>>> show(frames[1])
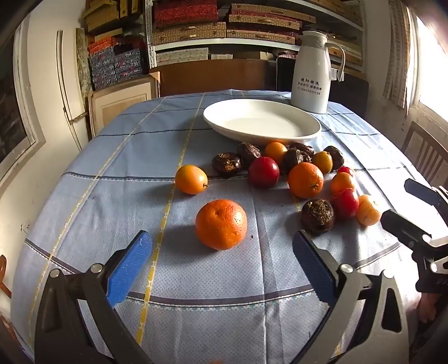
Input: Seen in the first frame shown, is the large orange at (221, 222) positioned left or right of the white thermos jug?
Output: left
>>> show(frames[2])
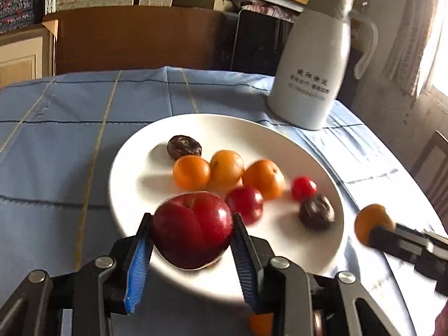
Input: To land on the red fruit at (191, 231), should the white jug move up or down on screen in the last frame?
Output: down
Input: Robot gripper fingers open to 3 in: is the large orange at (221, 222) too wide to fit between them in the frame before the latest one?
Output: no
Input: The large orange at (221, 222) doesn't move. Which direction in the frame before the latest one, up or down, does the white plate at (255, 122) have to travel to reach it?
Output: down
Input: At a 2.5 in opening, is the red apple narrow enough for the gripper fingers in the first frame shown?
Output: yes
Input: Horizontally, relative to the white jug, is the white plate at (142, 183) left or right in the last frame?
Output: left
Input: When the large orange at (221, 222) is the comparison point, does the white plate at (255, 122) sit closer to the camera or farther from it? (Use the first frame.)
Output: farther
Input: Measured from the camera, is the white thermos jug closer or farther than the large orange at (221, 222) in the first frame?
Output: farther
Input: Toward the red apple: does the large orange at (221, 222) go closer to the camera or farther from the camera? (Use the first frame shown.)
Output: farther
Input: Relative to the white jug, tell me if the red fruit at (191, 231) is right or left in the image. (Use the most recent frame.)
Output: left
